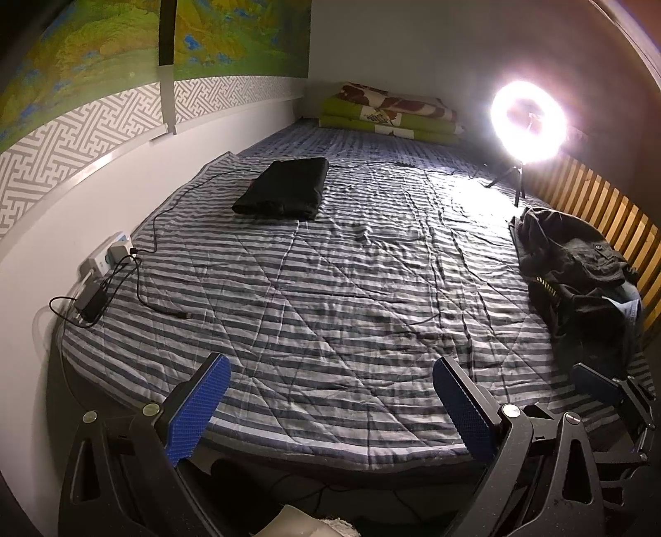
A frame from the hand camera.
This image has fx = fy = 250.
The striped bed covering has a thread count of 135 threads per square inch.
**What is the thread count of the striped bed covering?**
Its thread count is 135 threads per square inch.

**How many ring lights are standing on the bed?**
One.

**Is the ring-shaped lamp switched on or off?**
The ring-shaped lamp is switched on.

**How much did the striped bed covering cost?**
The photo can't tell.

**Guess how far the spot at (363, 103) is from the lens. [metres] Answer in a sentence.**
It's roughly 1.302 meters from the lens.

**How far apart, point to point, are the neatly folded black garment @ (285, 188) and the striped quilt @ (330, 269)? [metres] Answer in a sentence.**
It's about 0.286 meters.

**Quick one: depth of the neatly folded black garment @ (285, 188)? [metres] Answer in a sentence.**
Its depth is about 0.607 meters.

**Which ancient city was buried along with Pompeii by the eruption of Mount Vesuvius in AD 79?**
Herculaneum.

**In this picture, how far from the camera is the striped quilt @ (330, 269)? [metres] Tell me briefly.**
0.454 meters, roughly.

